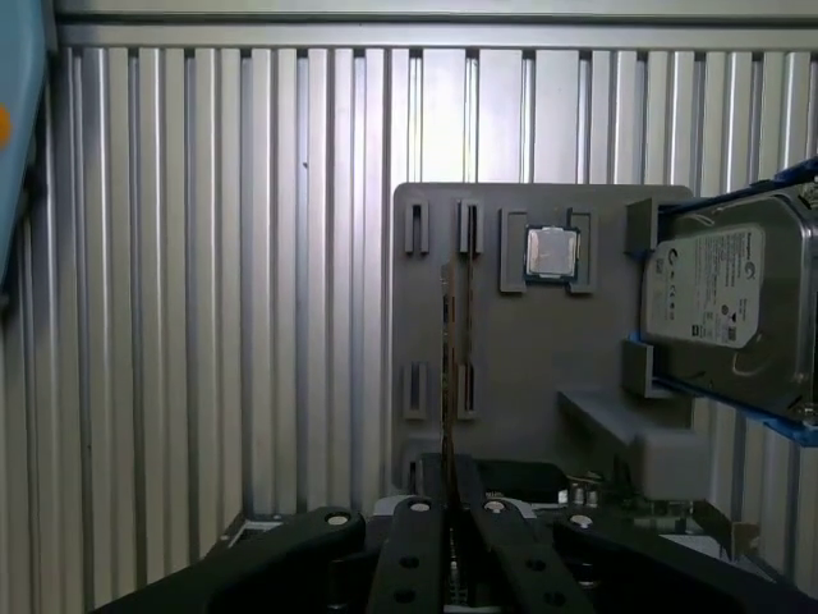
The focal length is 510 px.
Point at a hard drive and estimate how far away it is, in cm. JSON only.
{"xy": [731, 271], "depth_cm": 25.1}
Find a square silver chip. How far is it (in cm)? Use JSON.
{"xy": [550, 243], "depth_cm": 33.4}
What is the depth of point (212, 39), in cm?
35.0
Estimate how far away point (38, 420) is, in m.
0.366
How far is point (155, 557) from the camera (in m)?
0.370
